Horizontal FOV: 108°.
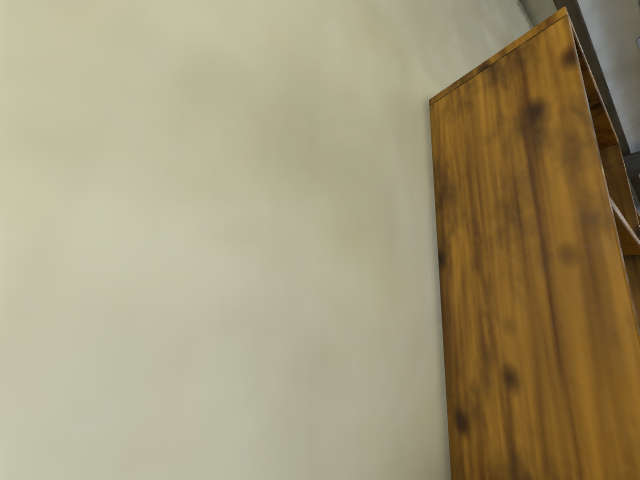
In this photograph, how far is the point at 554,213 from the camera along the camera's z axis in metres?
0.441

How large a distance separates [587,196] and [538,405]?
38.4 cm

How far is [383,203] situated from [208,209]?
367 millimetres

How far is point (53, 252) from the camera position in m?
0.235

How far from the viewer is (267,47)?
41.7 cm

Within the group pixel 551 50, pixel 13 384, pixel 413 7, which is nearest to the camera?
pixel 13 384

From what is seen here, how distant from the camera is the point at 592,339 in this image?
380 mm

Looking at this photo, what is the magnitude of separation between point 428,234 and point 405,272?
0.147 m

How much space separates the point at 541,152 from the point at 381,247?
1.223ft

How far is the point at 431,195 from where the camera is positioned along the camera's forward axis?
2.129 feet

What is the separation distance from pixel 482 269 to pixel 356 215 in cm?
32.1

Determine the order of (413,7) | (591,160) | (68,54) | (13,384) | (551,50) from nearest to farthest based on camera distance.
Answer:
1. (13,384)
2. (68,54)
3. (591,160)
4. (551,50)
5. (413,7)

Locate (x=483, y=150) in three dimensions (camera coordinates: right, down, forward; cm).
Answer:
(39.8, -21.8, 56.5)

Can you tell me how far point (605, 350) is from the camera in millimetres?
367

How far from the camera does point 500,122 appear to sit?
54.3 cm

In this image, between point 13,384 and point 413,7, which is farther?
point 413,7

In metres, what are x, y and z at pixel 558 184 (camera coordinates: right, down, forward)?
(0.455, -0.106, 0.443)

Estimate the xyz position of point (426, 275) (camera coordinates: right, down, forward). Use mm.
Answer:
(266, 89, 580)

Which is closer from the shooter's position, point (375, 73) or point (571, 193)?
point (571, 193)

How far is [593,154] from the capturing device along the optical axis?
0.411 meters

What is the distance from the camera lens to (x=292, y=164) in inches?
16.12

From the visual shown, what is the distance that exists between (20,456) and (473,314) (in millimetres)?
695

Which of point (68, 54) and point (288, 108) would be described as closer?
point (68, 54)
